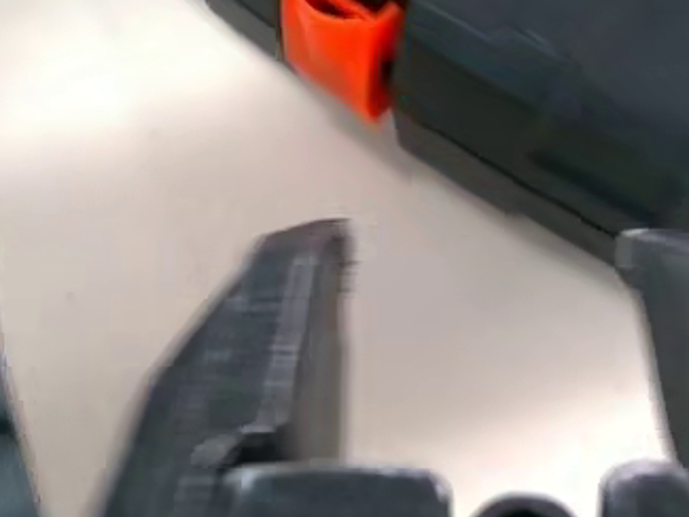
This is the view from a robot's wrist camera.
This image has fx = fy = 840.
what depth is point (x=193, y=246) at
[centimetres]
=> approx. 23.0 cm
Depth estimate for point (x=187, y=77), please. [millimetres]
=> approx. 254 mm
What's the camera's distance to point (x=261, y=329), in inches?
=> approx. 3.0 in
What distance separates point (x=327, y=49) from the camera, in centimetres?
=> approx. 20.6 cm
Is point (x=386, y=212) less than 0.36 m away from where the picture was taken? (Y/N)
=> Y
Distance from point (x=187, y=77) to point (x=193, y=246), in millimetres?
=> approx. 56 mm
